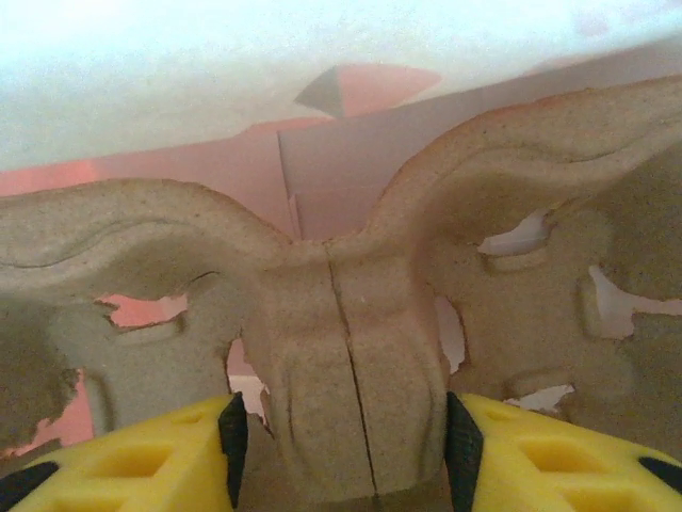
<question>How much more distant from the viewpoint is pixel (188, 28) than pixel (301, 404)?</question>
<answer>Estimated 42 millimetres.</answer>
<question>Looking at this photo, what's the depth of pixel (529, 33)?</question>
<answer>I'd say 109 millimetres.</answer>
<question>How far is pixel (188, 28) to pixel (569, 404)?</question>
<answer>Around 151 millimetres.</answer>
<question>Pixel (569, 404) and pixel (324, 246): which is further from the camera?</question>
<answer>My answer is pixel (569, 404).</answer>
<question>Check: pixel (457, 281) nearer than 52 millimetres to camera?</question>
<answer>no</answer>
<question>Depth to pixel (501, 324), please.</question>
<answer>Close to 106 millimetres.</answer>
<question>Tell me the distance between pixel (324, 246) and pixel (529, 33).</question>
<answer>roughly 82 millimetres</answer>
